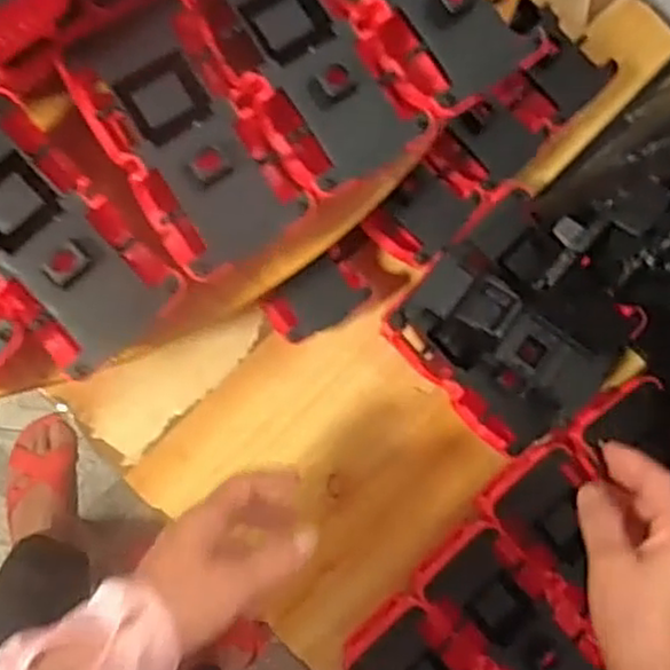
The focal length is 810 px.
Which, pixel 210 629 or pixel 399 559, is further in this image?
pixel 399 559

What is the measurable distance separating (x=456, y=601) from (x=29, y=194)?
438 mm

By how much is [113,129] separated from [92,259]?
79 millimetres

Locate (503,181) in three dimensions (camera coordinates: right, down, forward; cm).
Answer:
(13.2, -12.2, 64.6)

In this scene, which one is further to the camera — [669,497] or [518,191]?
[518,191]

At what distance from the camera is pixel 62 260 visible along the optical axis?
0.40 meters

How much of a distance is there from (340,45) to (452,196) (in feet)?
0.75

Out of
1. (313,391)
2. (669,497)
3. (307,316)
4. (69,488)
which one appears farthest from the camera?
(69,488)

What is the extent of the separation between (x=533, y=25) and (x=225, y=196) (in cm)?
36.9

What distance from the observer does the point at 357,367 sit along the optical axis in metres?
0.72

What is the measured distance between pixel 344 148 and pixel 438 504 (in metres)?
0.39

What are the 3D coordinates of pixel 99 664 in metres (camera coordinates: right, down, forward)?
(-0.105, 0.146, 0.359)

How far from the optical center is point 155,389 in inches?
27.12

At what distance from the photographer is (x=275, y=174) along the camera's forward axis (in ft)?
1.50

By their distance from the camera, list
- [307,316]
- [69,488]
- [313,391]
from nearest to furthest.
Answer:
[307,316]
[313,391]
[69,488]

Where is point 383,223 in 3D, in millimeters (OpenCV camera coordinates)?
(38, -90, 649)

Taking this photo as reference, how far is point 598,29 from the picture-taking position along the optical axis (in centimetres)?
77.2

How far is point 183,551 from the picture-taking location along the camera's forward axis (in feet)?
1.35

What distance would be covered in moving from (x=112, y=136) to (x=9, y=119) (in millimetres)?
55

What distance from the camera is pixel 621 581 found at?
44.4cm

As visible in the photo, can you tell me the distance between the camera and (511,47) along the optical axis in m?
0.47

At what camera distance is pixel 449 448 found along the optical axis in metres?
0.73

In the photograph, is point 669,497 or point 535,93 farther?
point 535,93
